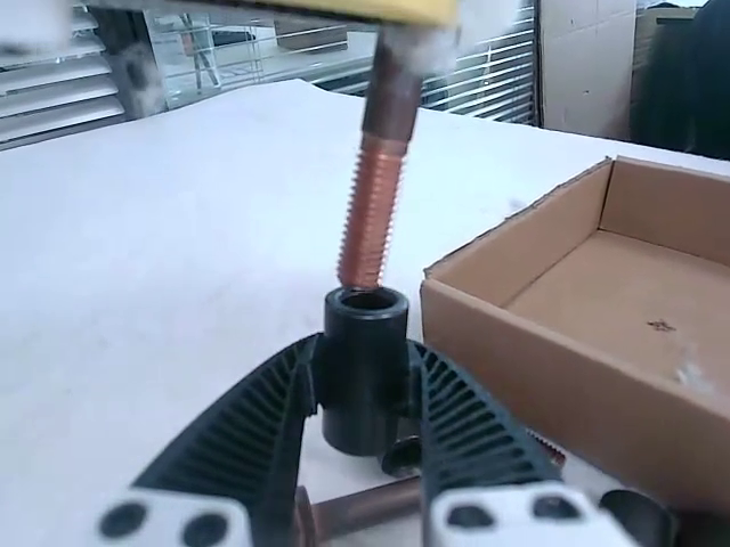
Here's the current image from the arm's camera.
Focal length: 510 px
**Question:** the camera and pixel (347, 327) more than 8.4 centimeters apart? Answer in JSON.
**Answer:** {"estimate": true}

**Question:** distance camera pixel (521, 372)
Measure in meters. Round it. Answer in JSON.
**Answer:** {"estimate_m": 0.17}

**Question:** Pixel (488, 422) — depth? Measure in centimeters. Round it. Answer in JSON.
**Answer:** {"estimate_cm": 10}

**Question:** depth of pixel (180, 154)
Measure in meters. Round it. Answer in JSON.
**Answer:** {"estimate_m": 0.43}

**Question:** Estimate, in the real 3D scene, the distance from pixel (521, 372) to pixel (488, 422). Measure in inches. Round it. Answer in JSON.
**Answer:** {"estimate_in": 3}

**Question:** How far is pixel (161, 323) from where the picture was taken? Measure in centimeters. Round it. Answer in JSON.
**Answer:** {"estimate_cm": 23}

